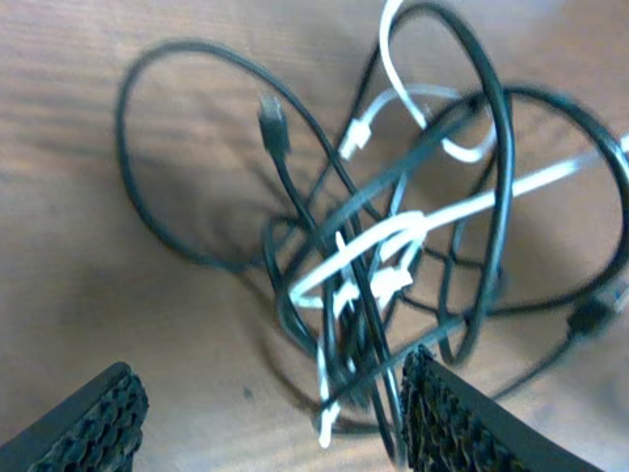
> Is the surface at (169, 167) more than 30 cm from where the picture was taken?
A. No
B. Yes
A
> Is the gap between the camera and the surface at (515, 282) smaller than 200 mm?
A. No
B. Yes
A
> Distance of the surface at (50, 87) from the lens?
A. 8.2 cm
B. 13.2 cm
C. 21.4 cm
C
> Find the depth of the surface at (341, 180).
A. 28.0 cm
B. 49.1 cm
A
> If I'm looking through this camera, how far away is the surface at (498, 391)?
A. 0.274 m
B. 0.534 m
A
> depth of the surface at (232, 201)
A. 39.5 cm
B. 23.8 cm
B
